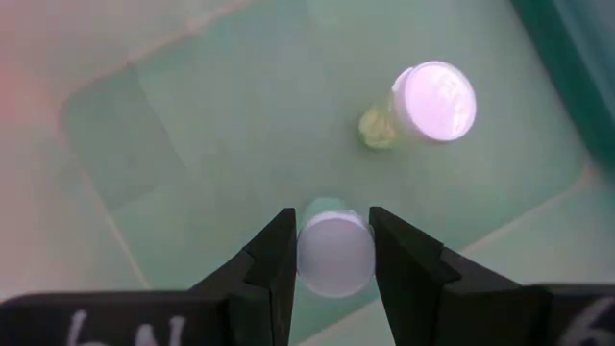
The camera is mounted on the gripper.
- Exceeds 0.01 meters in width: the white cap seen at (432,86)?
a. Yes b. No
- a
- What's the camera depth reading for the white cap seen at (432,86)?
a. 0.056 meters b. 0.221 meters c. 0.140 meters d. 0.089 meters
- d
